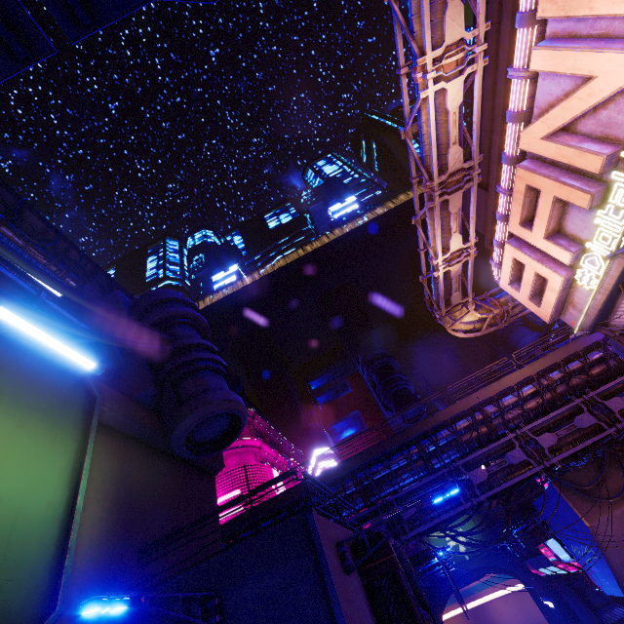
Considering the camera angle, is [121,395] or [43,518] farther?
[121,395]

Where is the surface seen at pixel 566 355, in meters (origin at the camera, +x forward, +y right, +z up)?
(21.00, 17.16, -2.92)

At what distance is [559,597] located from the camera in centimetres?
3888

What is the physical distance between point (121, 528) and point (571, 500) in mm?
25977

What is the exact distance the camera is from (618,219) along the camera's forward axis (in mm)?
10906

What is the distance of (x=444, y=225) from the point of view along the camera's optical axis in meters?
18.0

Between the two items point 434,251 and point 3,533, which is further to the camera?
point 434,251

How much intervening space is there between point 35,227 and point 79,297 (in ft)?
102

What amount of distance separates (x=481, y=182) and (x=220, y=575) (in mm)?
24222

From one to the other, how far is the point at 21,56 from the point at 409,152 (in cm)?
1590

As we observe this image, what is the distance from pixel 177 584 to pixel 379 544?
15.3 feet

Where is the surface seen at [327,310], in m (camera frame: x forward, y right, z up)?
(77.50, 3.75, 0.36)

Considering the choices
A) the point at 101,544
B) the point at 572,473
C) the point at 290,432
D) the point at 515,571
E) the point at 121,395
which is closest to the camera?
the point at 101,544

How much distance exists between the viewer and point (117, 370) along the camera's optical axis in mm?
11594

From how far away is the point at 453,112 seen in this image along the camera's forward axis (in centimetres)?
1322

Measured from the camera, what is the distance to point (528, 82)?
11953 mm

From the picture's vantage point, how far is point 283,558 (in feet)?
21.9

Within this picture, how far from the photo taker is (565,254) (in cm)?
1288

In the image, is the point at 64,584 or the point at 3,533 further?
the point at 64,584

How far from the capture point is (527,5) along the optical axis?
10477 millimetres

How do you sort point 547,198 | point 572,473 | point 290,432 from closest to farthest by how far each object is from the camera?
point 547,198, point 572,473, point 290,432

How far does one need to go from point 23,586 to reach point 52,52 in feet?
25.9

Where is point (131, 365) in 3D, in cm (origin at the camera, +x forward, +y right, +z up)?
(1159, -672, -197)
